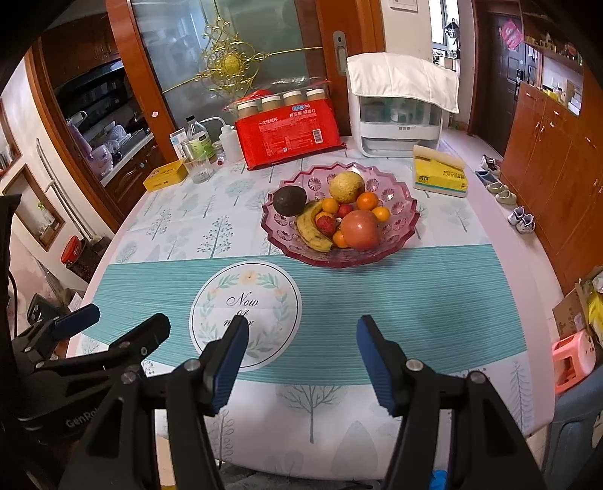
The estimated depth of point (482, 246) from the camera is 36 cm.
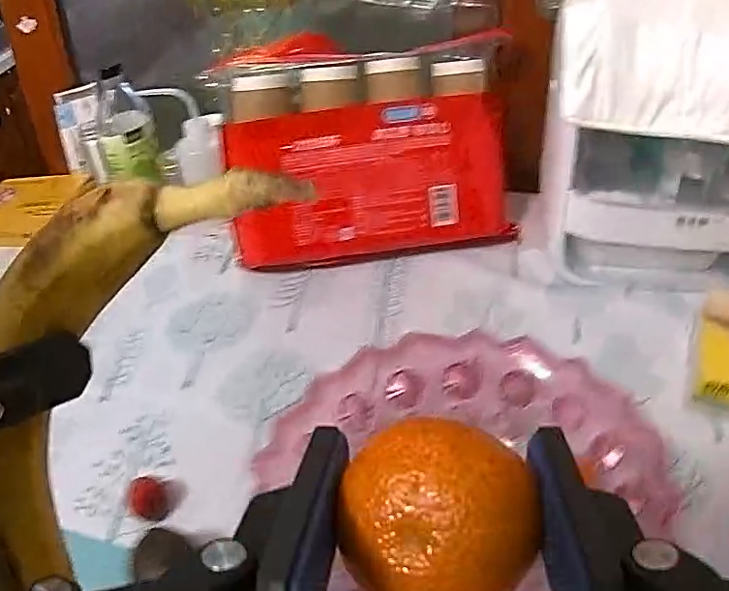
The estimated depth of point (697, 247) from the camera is 49 cm.
